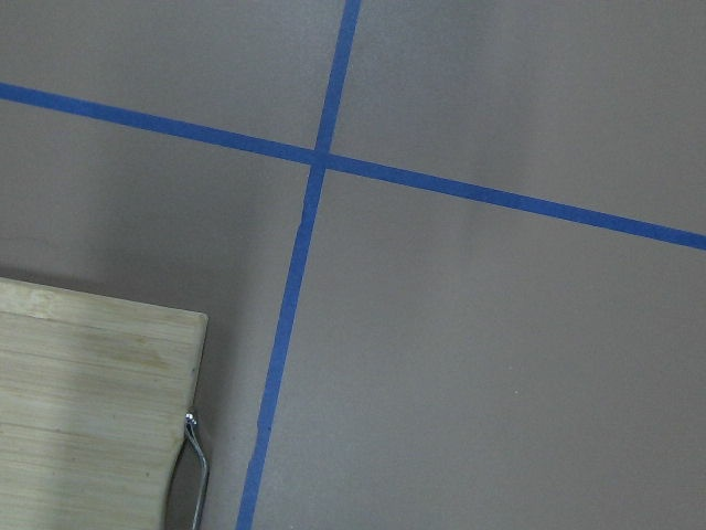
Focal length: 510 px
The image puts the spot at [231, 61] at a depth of thirty-four centimetres.
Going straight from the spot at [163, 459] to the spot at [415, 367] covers seventeen centimetres.
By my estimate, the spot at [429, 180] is thirty-five centimetres from the camera.
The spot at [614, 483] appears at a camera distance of thirty-six centimetres.
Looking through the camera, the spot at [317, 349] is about thirty-five centimetres away.
